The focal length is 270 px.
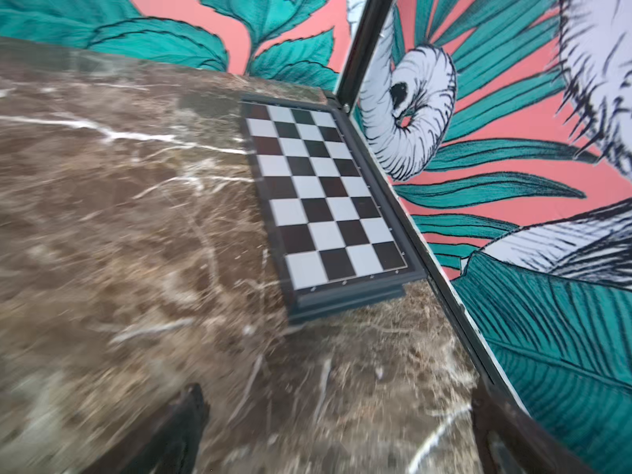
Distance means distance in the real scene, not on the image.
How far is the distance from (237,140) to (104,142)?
12.5 centimetres

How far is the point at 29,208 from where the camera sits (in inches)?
8.63

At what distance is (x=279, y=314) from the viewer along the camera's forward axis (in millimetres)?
223

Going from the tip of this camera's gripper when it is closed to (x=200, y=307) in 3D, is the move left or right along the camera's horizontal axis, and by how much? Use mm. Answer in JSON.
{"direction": "left", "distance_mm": 95}

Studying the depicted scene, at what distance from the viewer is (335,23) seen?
0.444m

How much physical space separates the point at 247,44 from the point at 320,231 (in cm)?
34.9

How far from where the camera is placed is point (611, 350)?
20.8 cm

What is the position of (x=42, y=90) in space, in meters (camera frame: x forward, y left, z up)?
(0.289, 0.270, 0.136)

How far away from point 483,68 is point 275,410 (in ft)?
1.251

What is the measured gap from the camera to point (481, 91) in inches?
11.74

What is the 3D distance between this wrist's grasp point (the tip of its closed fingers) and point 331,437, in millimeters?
119

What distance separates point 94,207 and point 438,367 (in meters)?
0.324

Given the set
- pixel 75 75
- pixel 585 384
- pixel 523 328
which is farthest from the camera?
pixel 75 75

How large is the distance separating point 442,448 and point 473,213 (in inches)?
9.40

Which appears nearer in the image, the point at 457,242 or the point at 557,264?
the point at 557,264

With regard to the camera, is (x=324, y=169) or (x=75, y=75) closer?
(x=324, y=169)

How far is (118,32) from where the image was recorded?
1.214 feet

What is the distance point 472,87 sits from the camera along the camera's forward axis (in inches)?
12.14

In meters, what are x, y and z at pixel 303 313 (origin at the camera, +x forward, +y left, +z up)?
(0.222, 0.009, -0.060)

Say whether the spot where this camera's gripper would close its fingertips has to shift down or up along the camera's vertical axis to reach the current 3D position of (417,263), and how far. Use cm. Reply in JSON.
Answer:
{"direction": "up", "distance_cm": 2.9}

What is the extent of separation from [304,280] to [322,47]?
42.4cm

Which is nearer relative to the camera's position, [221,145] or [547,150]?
[547,150]

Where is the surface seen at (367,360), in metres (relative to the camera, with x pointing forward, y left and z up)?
(0.221, -0.044, -0.098)

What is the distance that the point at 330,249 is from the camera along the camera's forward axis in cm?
22.8

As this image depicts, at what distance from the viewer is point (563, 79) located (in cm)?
22.7

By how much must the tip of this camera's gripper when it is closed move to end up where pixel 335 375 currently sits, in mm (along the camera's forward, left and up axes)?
(114, -8, -49)

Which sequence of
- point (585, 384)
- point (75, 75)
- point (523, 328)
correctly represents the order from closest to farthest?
point (585, 384)
point (523, 328)
point (75, 75)
